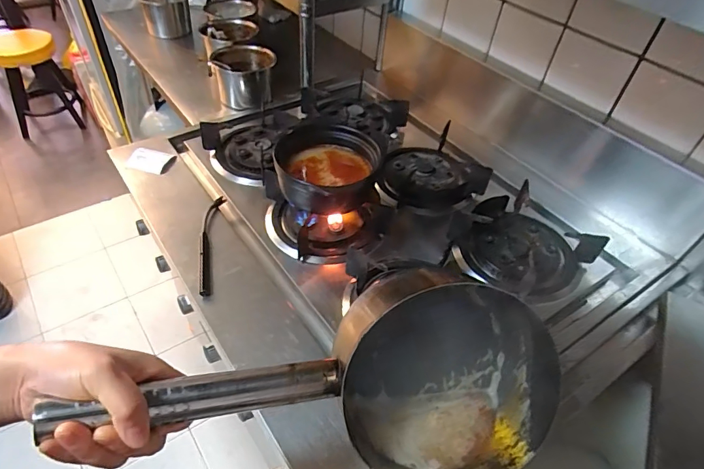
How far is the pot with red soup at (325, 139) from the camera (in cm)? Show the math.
Edge pixels: (273, 157), (385, 157)
True size ≈ 19.3 cm
Apparent size = 385 − 273 = 112 px
Focal length ≈ 440 px
Depth = focal length × true size ÷ apparent size = 440 × 19.3 ÷ 112 = 75.8 cm
